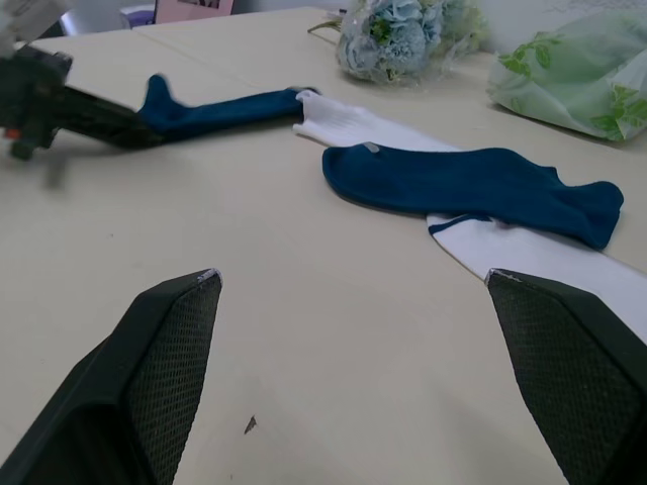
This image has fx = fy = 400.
**What's nearer the camera in this picture, the point at (461,262) or the point at (460,182)? Reply in plain English.**
The point at (461,262) is in front.

**Can you tell how far the point at (626,122) is from the camera, in millimetres? Reply in plain English.**
Approximately 350mm.

**How far is the point at (552,286) located from the point at (436,412), in millimetres? Reply in plain English.**
My estimate is 92mm.

**Give the depth of the point at (552,286) relative to the camera. [millimetres] Reply in plain English.**
That's 81mm.

**Need depth of the point at (436,412) from the camera. [millimetres] Reply in plain English.**
It's 153mm away.

**Give me the depth of the point at (109,157). [millimetres] Reply in plain English.**
It's 298mm away.

**What is the depth value of the point at (466,435), in millimetres? Reply in plain English.**
Maybe 143mm.

